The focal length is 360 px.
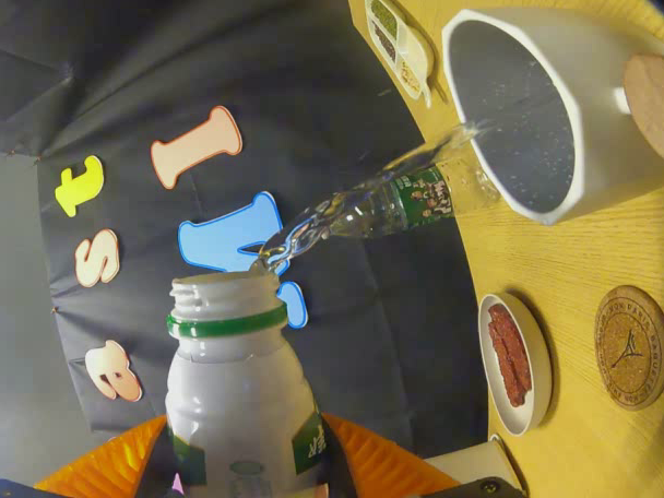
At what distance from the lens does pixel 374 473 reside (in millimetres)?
87

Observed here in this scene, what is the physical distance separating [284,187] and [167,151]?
370mm

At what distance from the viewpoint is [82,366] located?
972mm

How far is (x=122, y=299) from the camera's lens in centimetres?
92.4

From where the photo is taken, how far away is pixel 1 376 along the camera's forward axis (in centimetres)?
80.8

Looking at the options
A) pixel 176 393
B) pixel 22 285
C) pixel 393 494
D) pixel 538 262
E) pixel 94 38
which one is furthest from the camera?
pixel 22 285

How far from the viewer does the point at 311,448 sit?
0.101 m

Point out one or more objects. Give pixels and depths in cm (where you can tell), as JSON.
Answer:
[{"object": "cup", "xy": [543, 115]}, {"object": "tray", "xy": [398, 45], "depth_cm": 39.3}, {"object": "stream", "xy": [325, 218]}, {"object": "coaster", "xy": [632, 346]}, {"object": "dish", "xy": [513, 362], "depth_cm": 34.9}, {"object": "bottle", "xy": [244, 426], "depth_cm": 8.9}]

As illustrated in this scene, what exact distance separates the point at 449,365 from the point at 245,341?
2.346 feet

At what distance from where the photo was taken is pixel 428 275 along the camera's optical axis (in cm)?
73.3

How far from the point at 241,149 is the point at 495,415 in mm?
846

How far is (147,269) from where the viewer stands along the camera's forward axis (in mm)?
906

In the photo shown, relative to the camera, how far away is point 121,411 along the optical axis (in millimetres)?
920

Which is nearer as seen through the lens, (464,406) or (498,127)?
(498,127)

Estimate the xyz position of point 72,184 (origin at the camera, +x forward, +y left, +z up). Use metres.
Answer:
(0.975, 0.866, 0.281)

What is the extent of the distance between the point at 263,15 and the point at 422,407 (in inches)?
43.53

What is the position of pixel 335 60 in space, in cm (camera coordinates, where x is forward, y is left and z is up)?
(77.1, -3.7, 52.9)

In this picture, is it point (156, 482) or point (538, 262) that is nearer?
point (156, 482)
